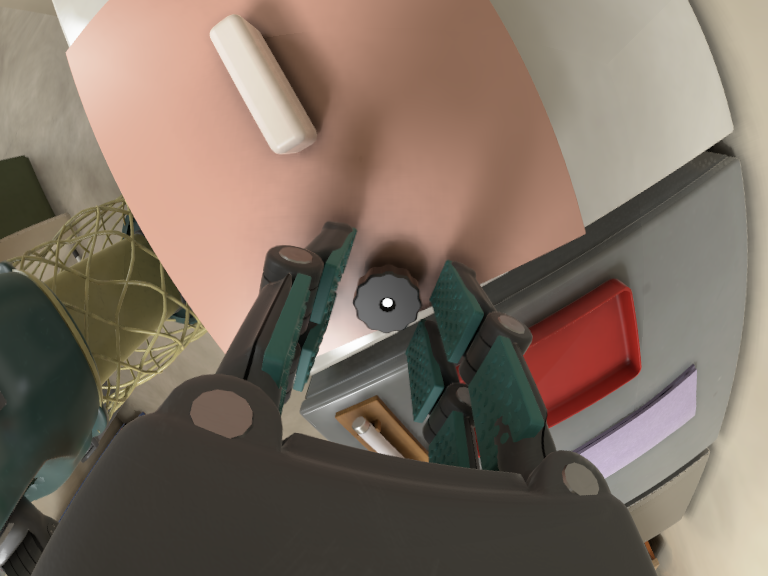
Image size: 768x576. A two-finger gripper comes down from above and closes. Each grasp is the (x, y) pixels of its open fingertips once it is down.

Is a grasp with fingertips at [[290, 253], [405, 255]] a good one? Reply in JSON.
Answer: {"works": false, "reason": "slips"}

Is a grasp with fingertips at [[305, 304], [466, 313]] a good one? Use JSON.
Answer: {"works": true}

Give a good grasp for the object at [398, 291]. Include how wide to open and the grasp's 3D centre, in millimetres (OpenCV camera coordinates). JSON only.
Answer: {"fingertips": [[331, 290], [443, 290]], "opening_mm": 50, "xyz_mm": [2, 1, 146]}

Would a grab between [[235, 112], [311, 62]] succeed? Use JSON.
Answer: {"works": true}

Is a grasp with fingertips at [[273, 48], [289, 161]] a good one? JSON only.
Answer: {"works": false, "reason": "finger_hits_object"}

